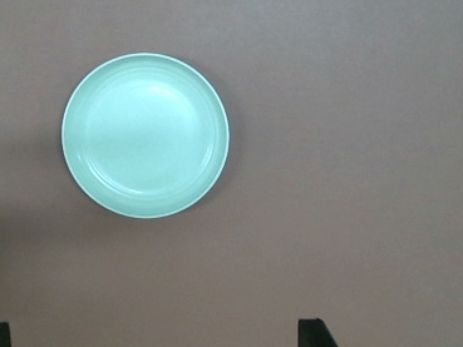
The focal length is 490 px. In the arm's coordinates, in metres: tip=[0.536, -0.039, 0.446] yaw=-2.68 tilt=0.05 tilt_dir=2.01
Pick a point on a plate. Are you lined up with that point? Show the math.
Plate: at (144, 135)
Spot straight below the gripper: (184, 130)
Error right in the picture: about -0.048 m
Error up in the picture: about -0.005 m
Picture right, in the arm's axes = (cos(yaw), sin(yaw)) = (cos(-2.68), sin(-2.68)) = (-0.895, -0.445)
Picture up, in the arm's axes = (-sin(yaw), cos(yaw)) = (0.445, -0.895)
Move = error right * picture right + error up * picture up = -0.048 * (-0.895, -0.445) + (-0.005) * (0.445, -0.895) = (0.041, 0.026) m
New position = tip + move = (0.536, -0.039) + (0.041, 0.026) = (0.577, -0.013) m
Distance to move = sqrt(0.041^2 + 0.026^2) = 0.049 m
Lined up (within 0.02 m)? 0.049 >= 0.02, so no
